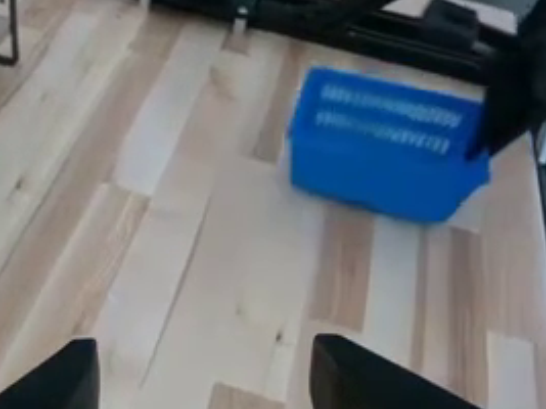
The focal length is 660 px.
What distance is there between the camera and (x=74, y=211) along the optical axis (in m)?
0.496

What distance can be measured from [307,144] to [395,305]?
13.9 centimetres

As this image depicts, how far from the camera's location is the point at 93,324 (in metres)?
0.429

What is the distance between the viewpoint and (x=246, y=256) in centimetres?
50.9

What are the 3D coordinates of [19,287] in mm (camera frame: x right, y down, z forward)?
(-175, 57, 434)

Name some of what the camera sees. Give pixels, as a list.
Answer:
- blue basket (379,138)

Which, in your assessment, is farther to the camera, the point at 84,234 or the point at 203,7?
the point at 203,7

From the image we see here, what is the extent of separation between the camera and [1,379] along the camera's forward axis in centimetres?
38.2

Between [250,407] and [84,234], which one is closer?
[250,407]

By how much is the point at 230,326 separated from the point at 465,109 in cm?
28.8

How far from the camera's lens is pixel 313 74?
0.602 m

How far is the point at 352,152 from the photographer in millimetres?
532

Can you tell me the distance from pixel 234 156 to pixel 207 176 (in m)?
0.040

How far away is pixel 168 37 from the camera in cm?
70.3

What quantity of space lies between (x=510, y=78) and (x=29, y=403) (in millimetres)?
500

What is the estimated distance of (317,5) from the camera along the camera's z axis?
0.776 metres

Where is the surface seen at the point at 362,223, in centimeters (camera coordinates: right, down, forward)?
(7.0, 1.7, 56.7)
